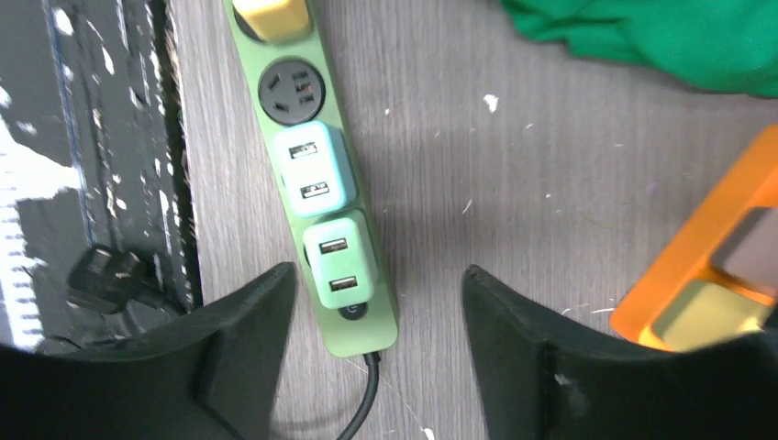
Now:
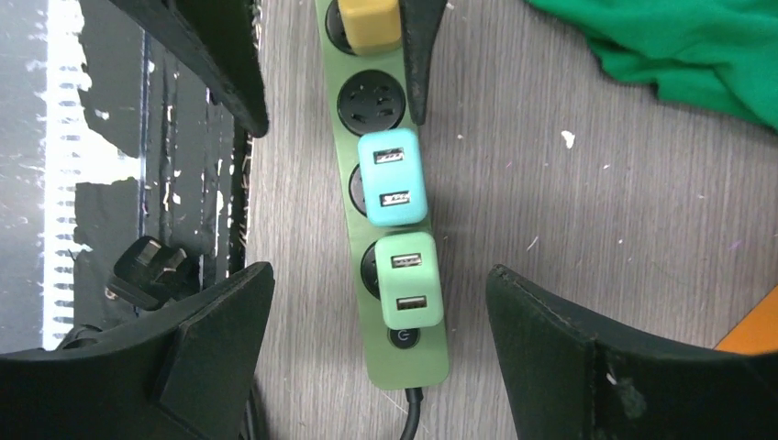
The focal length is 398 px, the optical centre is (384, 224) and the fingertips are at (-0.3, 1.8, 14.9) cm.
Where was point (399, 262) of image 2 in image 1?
[327, 248]
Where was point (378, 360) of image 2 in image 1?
[332, 332]
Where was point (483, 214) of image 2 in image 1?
[418, 185]
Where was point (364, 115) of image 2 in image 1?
[286, 104]
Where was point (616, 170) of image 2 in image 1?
[539, 127]
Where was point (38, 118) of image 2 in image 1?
out of view
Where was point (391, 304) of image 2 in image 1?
[325, 287]
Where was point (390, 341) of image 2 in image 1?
[341, 314]
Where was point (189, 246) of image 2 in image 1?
[141, 247]
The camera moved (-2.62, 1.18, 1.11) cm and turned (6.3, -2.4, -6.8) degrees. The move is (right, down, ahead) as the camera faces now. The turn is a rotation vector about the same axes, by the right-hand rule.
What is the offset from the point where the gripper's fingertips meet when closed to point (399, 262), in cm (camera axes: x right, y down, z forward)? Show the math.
Same point in image 1: (327, 248)
Lens distortion: small
With the camera's turn undone = (327, 248) rotated by (-6.3, 2.4, 6.8) degrees = (338, 286)
Parallax in x = 338 - 399 = -61 px
Pixels from centre = 338 - 384 = -46 px
Depth = (focal length · move right - pixels from centre · move ahead) / parallax = (398 · (-2.62) - (-46) · 1.11) / (-61) = (-1042.76 - (-51.06)) / (-61) = -991.7 / (-61) = 16.3 cm
Right of the camera = (x - centre x) · depth / focal length = (399 - 384) · 16.3 / 398 = 0.6 cm
Down from the camera = (y - centre y) · depth / focal length = (262 - 224) · 16.3 / 398 = 1.6 cm
Offset = (right, down, depth) - fingertips = (0.6, 1.6, 16.3) - (-0.3, 1.8, 14.9) = (0.9, -0.2, 1.4) cm
Between the fingers? maybe
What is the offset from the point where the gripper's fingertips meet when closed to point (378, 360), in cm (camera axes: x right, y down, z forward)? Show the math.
Same point in image 1: (332, 332)
Lens distortion: small
With the camera's turn undone = (332, 332) rotated by (-6.3, 2.4, 6.8) degrees = (332, 374)
Parallax in x = 332 - 378 = -46 px
Pixels from centre = 332 - 384 = -52 px
Depth = (focal length · move right - pixels from centre · move ahead) / parallax = (398 · (-2.62) - (-52) · 1.11) / (-46) = (-1042.76 - (-57.72)) / (-46) = -985.04 / (-46) = 21.4 cm
Right of the camera = (x - centre x) · depth / focal length = (378 - 384) · 21.4 / 398 = -0.3 cm
Down from the camera = (y - centre y) · depth / focal length = (360 - 224) · 21.4 / 398 = 7.3 cm
Offset = (right, down, depth) - fingertips = (-0.3, 7.3, 21.4) - (-0.3, 1.8, 14.9) = (0.0, 5.5, 6.5) cm
Between the fingers? no
